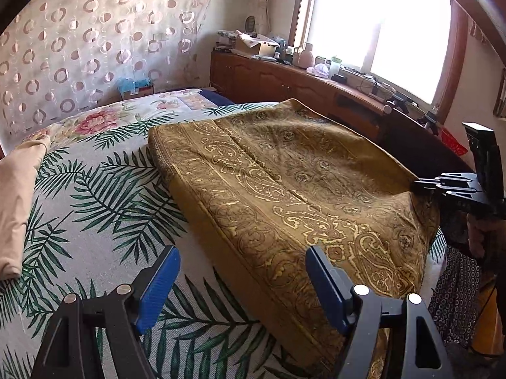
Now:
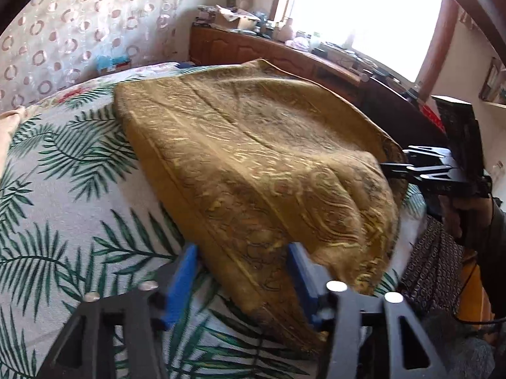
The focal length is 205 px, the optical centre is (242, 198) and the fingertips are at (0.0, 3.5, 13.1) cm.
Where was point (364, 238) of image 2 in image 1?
[399, 292]
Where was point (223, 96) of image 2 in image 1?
[263, 145]
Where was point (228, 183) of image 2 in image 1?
[287, 252]
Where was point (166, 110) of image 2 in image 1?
[209, 164]
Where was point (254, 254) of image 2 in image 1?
[314, 317]
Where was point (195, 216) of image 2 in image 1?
[257, 284]
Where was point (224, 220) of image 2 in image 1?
[286, 288]
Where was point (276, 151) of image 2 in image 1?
[322, 213]
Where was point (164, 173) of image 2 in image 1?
[221, 242]
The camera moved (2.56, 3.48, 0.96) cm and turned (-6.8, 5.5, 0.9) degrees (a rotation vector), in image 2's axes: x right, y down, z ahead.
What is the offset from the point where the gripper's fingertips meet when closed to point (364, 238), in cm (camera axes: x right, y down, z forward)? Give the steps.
Match in image 1: (399, 292)
Lens distortion: too large to triangulate
Depth ~ 11.2 cm
Right of the camera ~ 7.8 cm
Down from the camera ~ 2.5 cm
Offset = (right, down, depth) - fingertips = (7.8, 2.5, 11.2) - (0.0, 3.5, 13.1) = (7.8, -1.0, -1.9) cm
Is that point where the fingertips would close? no
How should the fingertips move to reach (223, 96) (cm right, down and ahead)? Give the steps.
Match in image 1: (263, 145)
Lens distortion: too large to triangulate
Depth ~ 23.3 cm
Right of the camera ~ -2.3 cm
Down from the camera ~ -12.8 cm
Offset = (right, down, depth) - fingertips = (-2.3, -12.8, 23.3) - (0.0, 3.5, 13.1) = (-2.3, -16.3, 10.2) cm
Is that point where the fingertips would close? no
